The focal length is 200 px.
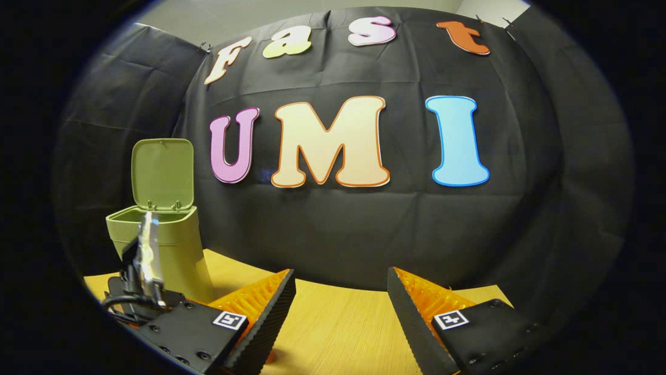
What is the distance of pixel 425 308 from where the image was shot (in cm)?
7.8

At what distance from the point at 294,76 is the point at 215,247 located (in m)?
0.82

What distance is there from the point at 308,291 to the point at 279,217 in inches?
10.56

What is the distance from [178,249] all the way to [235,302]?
26.2 cm

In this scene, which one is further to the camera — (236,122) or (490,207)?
(236,122)

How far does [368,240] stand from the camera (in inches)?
20.62

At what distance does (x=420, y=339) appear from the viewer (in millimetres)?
58

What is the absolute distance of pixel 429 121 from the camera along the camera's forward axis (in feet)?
1.55

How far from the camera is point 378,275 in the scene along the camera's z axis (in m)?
0.52

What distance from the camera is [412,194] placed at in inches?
19.19

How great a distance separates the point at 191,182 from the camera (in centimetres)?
39.7

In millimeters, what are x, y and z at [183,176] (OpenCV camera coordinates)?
(-363, -37, 384)

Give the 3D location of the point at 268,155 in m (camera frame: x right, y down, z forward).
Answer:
(-0.206, -0.120, 0.613)

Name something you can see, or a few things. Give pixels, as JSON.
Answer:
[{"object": "bin", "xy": [168, 246]}]

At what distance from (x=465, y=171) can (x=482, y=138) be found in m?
0.13

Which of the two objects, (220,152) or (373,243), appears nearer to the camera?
(373,243)

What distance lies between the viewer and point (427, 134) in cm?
47.6

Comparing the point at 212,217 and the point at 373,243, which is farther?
the point at 212,217
